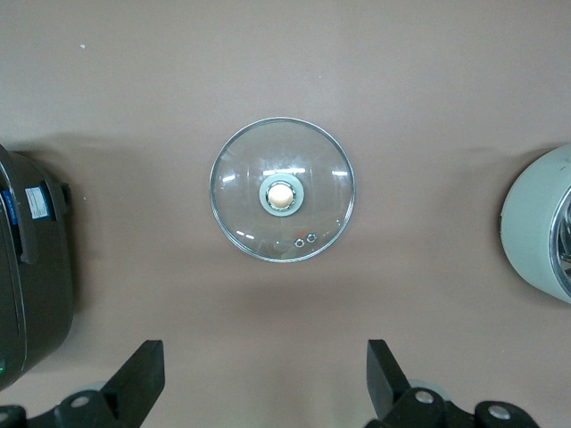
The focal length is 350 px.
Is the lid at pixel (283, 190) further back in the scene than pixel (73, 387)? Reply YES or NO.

NO.

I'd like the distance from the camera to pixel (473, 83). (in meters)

0.537 meters.

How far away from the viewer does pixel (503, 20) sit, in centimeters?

52.1 centimeters.

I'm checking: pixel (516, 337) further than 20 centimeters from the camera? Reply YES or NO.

YES.

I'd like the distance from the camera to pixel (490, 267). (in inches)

22.9 inches.

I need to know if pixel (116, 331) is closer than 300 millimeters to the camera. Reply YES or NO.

NO.

